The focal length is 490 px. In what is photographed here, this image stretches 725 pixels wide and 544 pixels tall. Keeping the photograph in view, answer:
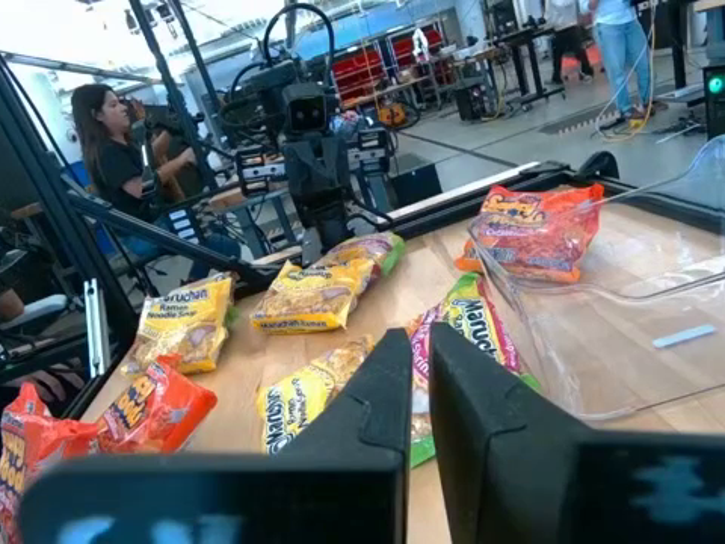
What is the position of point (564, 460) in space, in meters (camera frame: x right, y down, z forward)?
(0.021, 0.019, 0.050)

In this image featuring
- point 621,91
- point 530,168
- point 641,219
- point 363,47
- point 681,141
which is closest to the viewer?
point 641,219

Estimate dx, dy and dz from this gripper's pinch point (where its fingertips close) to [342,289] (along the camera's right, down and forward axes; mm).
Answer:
(-34, 2, 457)

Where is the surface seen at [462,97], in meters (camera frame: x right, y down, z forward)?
(1.063, -1.849, 5.162)

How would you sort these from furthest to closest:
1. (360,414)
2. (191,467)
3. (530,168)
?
(530,168), (360,414), (191,467)

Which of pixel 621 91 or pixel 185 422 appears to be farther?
pixel 621 91

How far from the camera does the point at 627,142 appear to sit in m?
3.509

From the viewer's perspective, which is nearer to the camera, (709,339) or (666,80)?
(709,339)

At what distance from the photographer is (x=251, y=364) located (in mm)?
536

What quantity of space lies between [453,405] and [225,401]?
442 mm

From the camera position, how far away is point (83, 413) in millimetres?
573

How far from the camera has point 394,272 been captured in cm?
64.1

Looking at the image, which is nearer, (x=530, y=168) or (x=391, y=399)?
(x=391, y=399)

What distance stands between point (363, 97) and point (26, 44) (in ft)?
9.433

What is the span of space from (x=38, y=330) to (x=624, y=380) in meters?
0.869

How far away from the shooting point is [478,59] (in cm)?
495.3

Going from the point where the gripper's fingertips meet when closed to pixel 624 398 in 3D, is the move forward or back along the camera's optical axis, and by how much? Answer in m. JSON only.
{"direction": "forward", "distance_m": 0.206}

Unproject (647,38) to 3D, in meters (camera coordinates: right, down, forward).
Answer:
(2.214, -1.815, 3.764)

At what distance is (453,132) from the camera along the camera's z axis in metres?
5.021

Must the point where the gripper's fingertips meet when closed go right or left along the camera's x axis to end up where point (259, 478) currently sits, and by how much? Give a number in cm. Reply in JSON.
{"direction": "left", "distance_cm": 1.7}

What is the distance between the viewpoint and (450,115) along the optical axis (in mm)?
5480

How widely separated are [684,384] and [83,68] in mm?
4959

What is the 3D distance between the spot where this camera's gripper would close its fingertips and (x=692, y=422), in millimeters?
259

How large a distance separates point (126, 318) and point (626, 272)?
67.9 cm

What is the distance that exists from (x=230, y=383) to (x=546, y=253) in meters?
0.352

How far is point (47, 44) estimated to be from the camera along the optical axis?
3.982 m

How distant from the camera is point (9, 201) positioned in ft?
11.934
